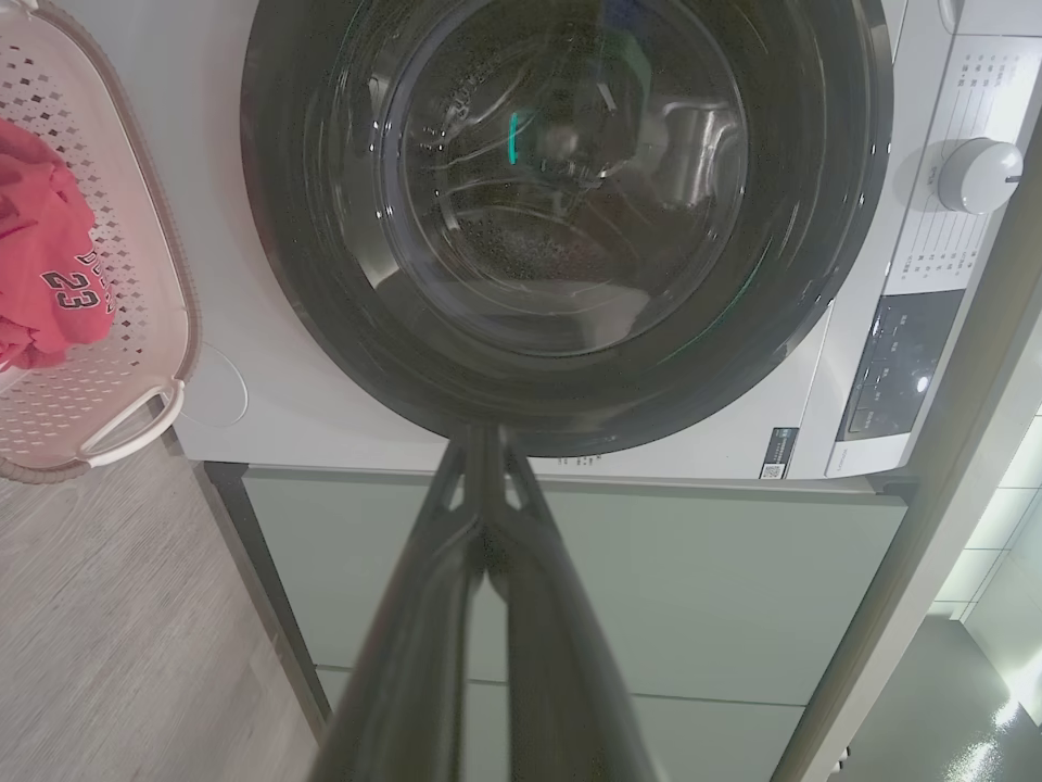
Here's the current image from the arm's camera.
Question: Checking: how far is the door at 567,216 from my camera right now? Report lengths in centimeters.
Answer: Looks like 48.2 cm.

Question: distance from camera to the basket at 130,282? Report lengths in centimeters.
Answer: The depth is 48.1 cm.

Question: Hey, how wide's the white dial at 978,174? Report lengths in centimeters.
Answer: roughly 6.2 cm

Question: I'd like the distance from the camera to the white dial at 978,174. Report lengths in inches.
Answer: It's 15.8 in away.

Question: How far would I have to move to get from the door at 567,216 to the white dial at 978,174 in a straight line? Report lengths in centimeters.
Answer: Straight line: 32.6 cm.

